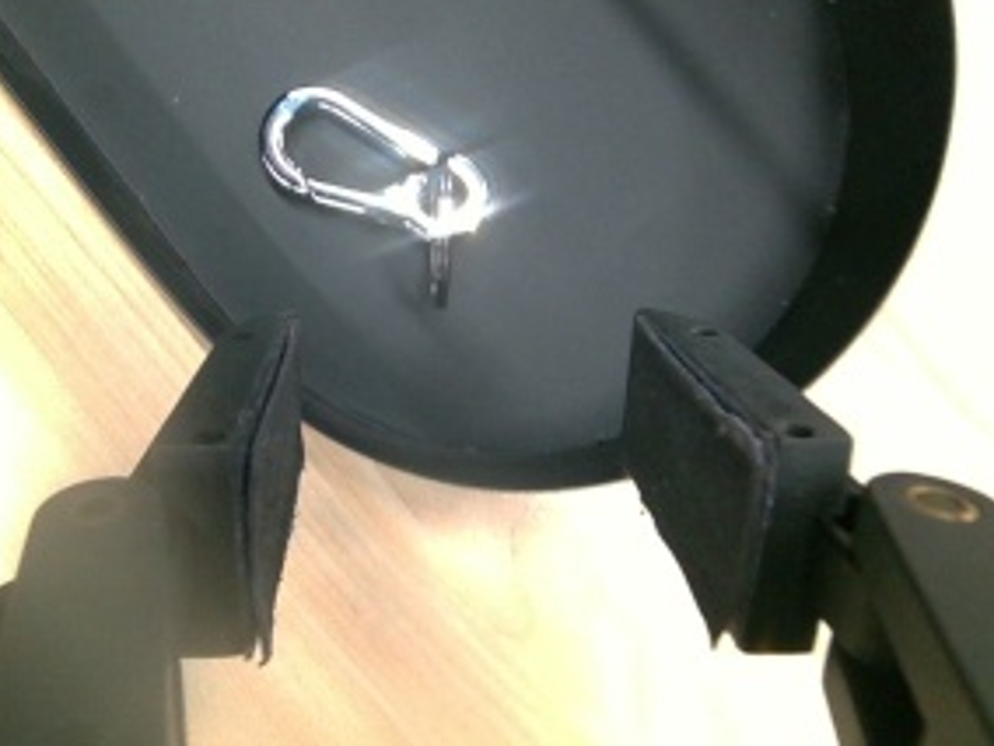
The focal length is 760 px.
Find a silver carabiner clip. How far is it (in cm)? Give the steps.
Pixel: (439, 201)
Edges: (276, 102), (454, 233)
Apparent span = √((454 − 276)² + (233 − 102)²) = 221 px
Actual span ≈ 4.6 cm
Depth = focal length × actual span ÷ apparent span = 760 × 4.6 ÷ 221 = 15.8 cm
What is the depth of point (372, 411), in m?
0.162
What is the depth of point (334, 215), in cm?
16.1
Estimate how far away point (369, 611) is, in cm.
16.2
